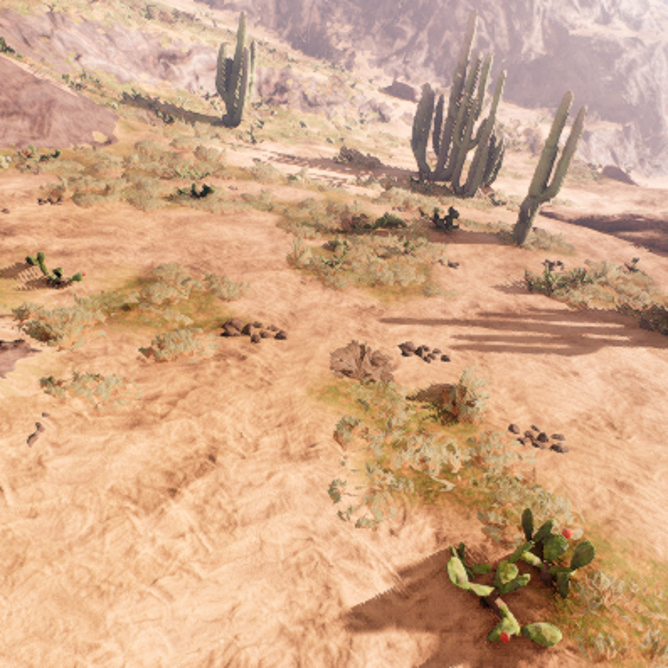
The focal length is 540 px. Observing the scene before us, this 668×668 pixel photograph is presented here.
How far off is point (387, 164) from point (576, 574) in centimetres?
2284

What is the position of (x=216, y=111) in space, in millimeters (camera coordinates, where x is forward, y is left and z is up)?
(27674, 5579, 10360)

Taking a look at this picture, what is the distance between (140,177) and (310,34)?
40.5 meters

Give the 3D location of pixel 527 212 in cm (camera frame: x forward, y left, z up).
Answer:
(1373, -483, 290)

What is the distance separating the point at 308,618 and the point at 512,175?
1066 inches

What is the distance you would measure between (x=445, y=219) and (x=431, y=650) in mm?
12341

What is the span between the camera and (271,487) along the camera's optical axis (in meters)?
4.50

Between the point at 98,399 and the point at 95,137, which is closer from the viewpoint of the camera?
the point at 98,399

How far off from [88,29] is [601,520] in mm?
30396

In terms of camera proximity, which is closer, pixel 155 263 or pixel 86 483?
pixel 86 483

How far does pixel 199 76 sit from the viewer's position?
2989 centimetres

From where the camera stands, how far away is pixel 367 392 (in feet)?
19.9

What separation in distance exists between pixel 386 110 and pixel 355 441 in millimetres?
32913

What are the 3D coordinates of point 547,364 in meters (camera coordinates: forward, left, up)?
(7.83, -3.15, -0.49)

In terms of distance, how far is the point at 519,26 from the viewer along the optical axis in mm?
50034

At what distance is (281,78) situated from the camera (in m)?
32.7

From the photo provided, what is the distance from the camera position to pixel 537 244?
14.4m

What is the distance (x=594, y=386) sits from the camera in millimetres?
7349

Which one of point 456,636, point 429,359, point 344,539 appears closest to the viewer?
point 456,636

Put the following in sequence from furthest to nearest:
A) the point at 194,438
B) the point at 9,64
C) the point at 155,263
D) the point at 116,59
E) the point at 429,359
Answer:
the point at 116,59 → the point at 9,64 → the point at 155,263 → the point at 429,359 → the point at 194,438

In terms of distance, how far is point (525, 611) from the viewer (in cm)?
361

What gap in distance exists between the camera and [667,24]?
5351 cm

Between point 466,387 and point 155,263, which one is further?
point 155,263
